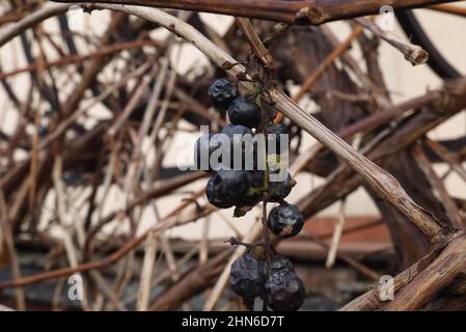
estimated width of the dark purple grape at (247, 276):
12 mm
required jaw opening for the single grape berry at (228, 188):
16 mm
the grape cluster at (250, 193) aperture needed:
30 mm
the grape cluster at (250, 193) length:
81 mm
